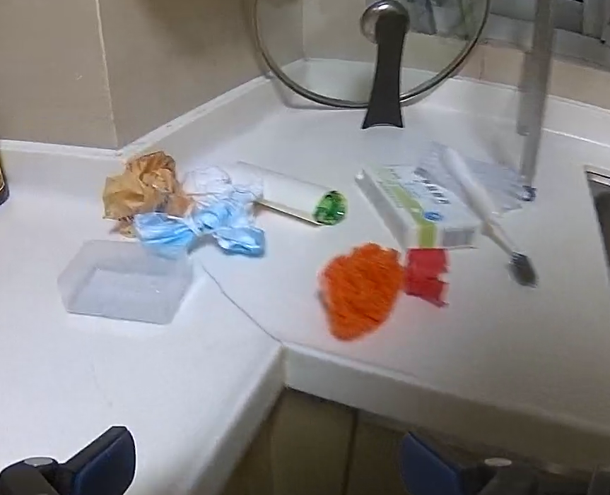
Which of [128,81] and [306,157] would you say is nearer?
[128,81]

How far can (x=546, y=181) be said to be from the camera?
1.913ft

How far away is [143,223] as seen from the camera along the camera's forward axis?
15.99 inches

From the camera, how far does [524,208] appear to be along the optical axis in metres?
0.515

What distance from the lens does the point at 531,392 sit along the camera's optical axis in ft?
0.973

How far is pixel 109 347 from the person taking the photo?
32.8 centimetres

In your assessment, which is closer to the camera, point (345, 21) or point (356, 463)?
point (356, 463)

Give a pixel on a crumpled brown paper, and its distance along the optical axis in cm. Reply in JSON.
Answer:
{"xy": [144, 191], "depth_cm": 39.2}

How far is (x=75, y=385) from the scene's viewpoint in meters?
0.298

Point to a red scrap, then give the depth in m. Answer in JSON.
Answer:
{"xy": [425, 274], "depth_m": 0.364}

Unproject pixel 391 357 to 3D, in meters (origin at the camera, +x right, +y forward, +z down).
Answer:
(0.055, 0.324, 0.068)

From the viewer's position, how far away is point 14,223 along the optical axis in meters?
0.477

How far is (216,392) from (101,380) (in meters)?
0.075

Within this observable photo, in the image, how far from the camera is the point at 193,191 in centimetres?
45.5

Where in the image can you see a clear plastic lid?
[123,282]

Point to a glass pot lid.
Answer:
(373,8)

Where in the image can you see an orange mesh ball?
[358,289]

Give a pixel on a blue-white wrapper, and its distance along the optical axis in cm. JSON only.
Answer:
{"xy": [205, 220], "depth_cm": 40.8}

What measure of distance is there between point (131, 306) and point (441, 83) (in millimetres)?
604

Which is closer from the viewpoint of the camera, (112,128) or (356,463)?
(356,463)

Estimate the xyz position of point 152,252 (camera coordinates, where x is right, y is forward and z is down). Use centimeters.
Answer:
(-12.3, 41.4, 0.3)

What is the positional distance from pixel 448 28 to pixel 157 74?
48.5 cm

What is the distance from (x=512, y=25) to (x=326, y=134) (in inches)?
16.05
